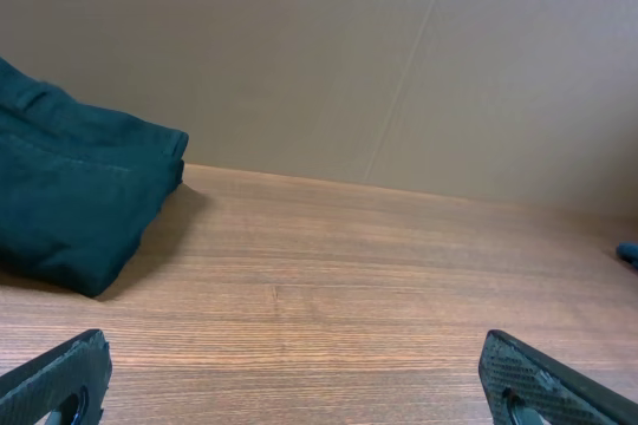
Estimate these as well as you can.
the dark garment at 52,171 horizontal offset from tool tip = left: 9.1 inches
camera range to the dark garment at 52,171 = 14.1 inches
